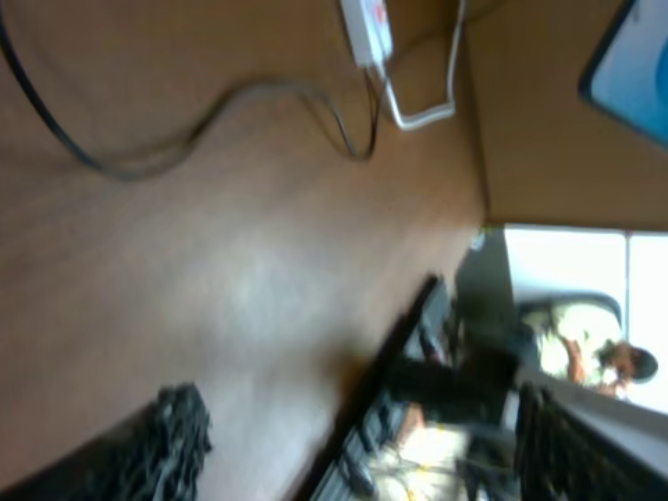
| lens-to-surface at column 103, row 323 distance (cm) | 29.3 |
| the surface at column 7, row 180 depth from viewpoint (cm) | 25.1 |
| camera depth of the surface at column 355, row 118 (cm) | 52.6 |
